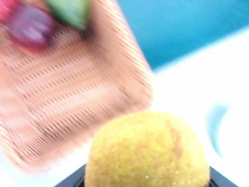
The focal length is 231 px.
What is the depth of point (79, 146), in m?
0.283
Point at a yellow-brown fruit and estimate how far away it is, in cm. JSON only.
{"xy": [147, 172], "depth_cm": 8.0}
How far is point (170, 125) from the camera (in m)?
0.091
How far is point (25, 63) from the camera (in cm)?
33.2
